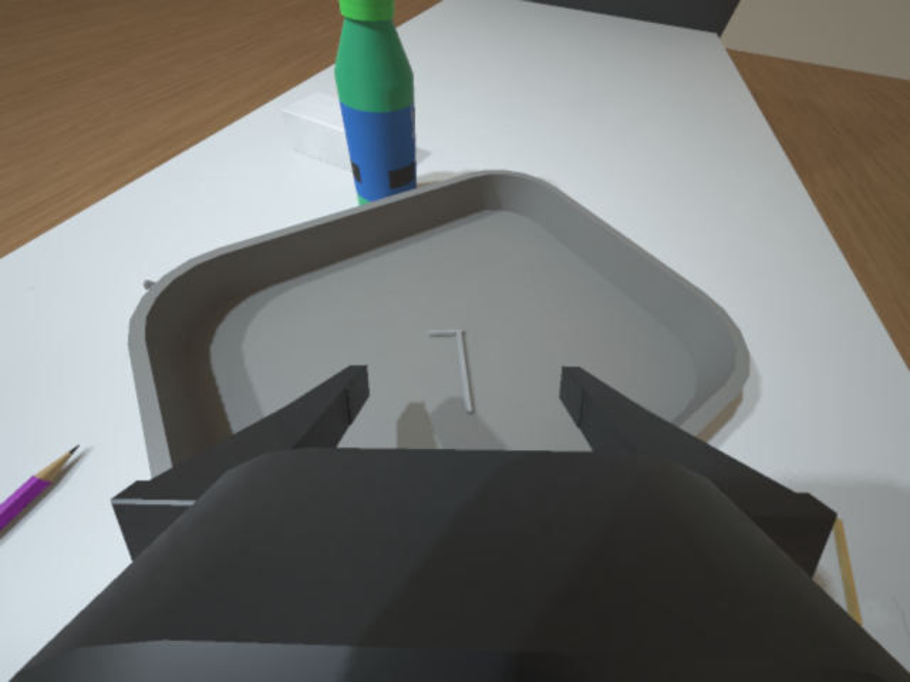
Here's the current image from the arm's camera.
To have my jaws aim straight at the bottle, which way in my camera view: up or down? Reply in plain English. Up, toward the bottle.
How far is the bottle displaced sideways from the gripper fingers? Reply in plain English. It's 0.055 meters to the left.
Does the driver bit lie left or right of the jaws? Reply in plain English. That's right.
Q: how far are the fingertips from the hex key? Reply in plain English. The hex key is 0.050 meters away.
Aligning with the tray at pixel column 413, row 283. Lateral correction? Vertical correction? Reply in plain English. Shift it 0.035 meters to the left and 0.030 meters up.
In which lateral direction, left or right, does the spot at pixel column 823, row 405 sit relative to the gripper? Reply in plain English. My answer: right.
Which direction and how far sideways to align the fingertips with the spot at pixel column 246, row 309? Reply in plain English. For the spot at pixel column 246, row 309: 0.135 meters to the left.
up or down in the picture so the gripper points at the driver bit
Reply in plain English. It's down.
